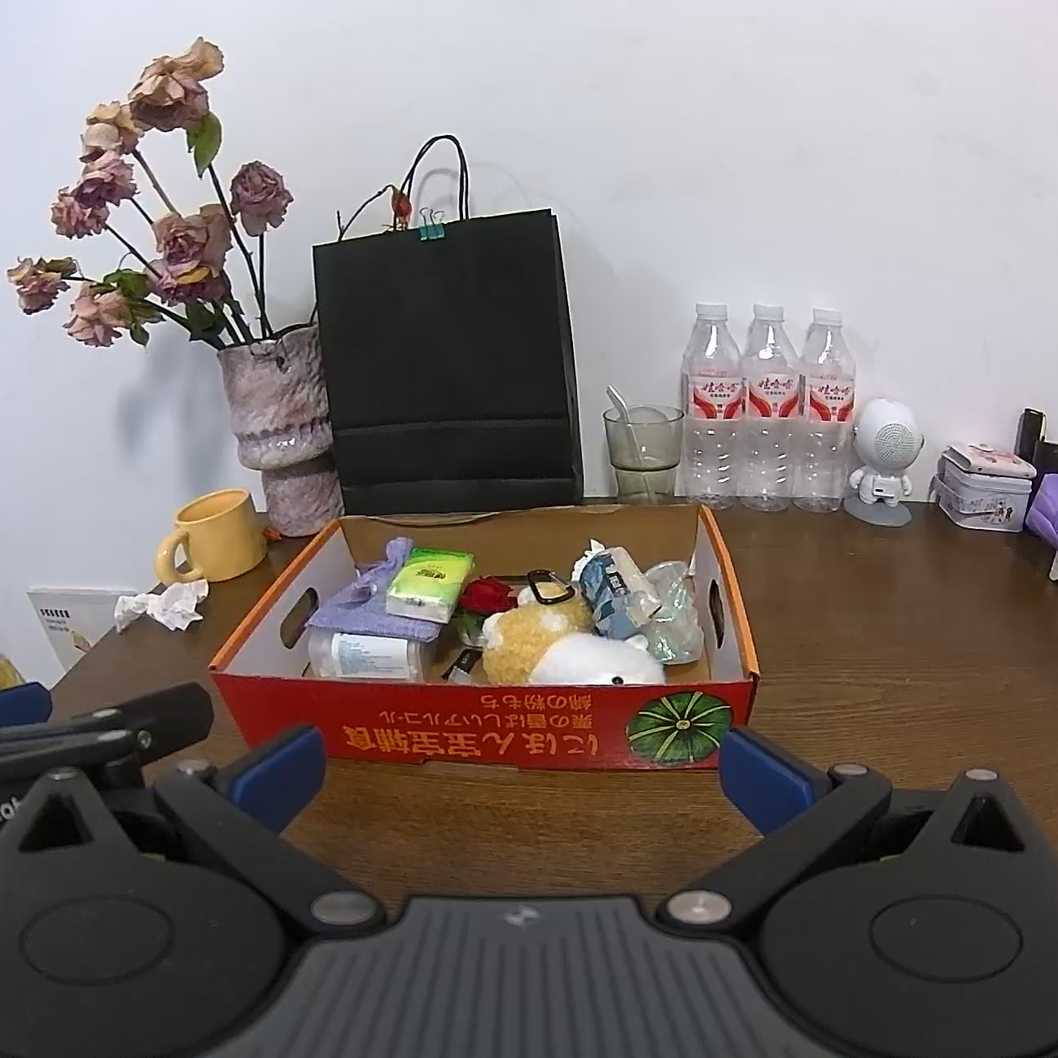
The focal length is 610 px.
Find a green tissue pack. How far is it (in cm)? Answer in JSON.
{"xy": [432, 582], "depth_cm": 42.1}
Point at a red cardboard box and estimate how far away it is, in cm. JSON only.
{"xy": [441, 737], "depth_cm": 34.2}
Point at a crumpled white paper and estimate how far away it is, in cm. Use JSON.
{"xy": [159, 606], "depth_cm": 54.5}
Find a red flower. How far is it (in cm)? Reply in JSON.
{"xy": [487, 595], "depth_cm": 44.1}
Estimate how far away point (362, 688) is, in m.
0.325
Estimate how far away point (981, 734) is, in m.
0.314
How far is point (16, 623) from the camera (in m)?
1.120
